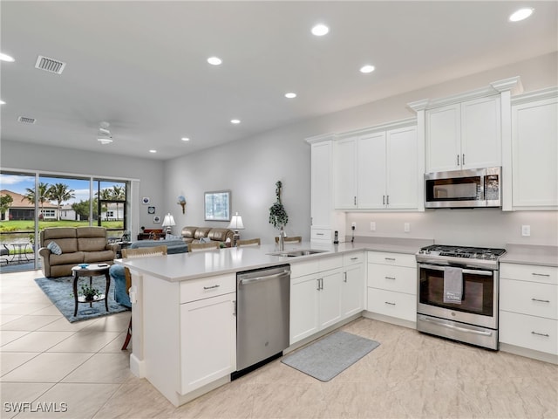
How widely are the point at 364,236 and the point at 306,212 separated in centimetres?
116

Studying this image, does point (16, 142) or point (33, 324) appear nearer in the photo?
point (33, 324)

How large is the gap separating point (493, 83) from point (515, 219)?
1.47 metres

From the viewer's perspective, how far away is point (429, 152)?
3574 millimetres

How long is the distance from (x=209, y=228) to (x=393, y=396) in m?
5.83

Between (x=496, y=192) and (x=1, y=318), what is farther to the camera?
(x=1, y=318)

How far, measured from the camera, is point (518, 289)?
282 cm

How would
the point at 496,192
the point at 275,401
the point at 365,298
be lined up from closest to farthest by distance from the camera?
1. the point at 275,401
2. the point at 496,192
3. the point at 365,298

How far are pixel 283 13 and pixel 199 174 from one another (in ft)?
19.5

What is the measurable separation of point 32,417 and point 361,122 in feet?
15.7

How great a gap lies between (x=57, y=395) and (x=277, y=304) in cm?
179

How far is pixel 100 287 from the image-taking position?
209 inches

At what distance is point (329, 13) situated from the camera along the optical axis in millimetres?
2496

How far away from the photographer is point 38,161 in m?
7.23

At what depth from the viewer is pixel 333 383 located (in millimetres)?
2432

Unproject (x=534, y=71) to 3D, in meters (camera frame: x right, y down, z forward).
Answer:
(2.75, -1.48, 3.23)

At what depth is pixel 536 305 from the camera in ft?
8.96

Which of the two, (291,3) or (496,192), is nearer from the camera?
(291,3)

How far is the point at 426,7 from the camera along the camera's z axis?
242 cm

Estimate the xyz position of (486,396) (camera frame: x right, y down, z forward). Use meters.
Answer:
(1.56, 1.40, 2.25)

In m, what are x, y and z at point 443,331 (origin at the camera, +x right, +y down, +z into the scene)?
(1.76, 1.30, 3.21)

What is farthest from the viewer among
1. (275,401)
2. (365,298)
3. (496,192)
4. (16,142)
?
(16,142)

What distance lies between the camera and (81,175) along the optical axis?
782cm
